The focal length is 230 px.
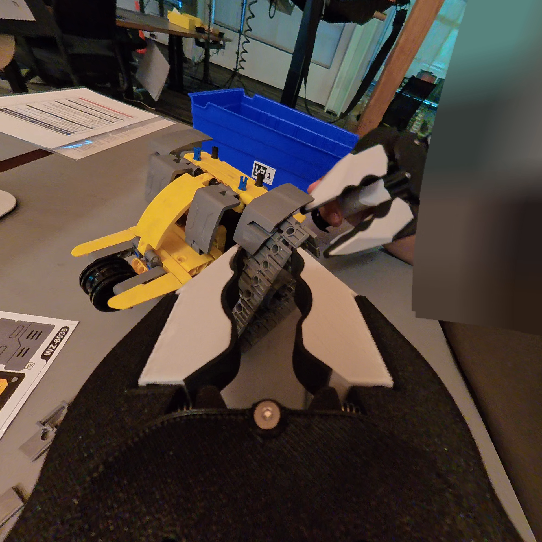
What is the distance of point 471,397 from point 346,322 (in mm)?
263

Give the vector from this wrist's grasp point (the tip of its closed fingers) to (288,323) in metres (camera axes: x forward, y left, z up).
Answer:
(0.084, -0.018, -0.069)

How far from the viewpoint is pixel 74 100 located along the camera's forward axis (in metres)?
0.47

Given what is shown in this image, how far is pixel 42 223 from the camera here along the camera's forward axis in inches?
9.42

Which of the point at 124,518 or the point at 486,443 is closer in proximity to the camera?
the point at 124,518

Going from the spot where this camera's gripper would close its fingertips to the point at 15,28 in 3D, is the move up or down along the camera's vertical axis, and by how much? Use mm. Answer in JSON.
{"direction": "up", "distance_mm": 183}

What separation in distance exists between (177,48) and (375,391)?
14.771ft

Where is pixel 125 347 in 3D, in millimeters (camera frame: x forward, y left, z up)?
(72, 46, -24)

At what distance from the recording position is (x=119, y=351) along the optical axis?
0.07 metres

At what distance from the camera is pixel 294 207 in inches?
5.53

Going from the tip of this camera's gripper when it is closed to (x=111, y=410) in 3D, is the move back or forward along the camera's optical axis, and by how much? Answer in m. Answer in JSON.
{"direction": "back", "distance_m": 0.096}

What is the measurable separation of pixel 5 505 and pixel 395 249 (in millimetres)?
451

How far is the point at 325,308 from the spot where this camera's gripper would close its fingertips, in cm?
7.4

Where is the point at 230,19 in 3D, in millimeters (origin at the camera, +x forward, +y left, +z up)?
(4544, 815, 5018)

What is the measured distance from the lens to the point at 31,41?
131.7cm

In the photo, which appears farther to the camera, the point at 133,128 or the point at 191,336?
the point at 133,128

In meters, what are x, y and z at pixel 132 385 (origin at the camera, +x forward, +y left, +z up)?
(0.062, 0.038, -0.031)

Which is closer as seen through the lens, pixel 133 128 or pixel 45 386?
pixel 45 386

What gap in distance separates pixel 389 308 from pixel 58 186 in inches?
17.60

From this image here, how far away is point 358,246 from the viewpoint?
0.17m

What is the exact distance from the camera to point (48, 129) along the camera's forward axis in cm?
36.3

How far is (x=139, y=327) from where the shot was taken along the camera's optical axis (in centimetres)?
7.9

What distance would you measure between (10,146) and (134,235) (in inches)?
13.19

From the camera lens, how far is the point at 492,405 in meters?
0.22

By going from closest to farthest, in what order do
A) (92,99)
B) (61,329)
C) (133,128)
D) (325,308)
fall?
(325,308), (61,329), (133,128), (92,99)

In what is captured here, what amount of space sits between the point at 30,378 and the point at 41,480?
11.1cm

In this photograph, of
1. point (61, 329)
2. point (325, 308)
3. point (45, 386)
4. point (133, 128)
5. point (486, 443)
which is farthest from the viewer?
point (133, 128)
